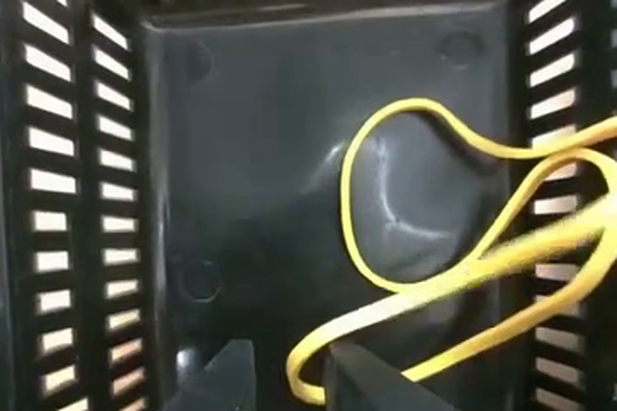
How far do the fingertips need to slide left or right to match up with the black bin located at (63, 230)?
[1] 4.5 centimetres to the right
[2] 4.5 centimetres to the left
2
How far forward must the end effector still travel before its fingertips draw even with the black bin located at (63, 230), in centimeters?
0.6 centimetres
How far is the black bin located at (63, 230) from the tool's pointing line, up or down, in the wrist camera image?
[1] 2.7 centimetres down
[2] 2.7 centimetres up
2
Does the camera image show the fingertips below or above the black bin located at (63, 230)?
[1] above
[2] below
2
